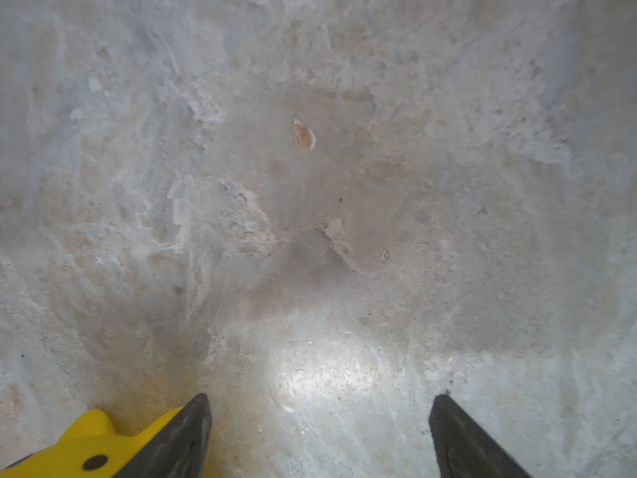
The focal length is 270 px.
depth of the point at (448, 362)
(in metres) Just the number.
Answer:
0.113
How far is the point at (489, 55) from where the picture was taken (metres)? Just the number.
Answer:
0.096
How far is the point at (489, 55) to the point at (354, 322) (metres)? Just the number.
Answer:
0.105
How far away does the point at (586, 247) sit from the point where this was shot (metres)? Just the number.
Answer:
0.099
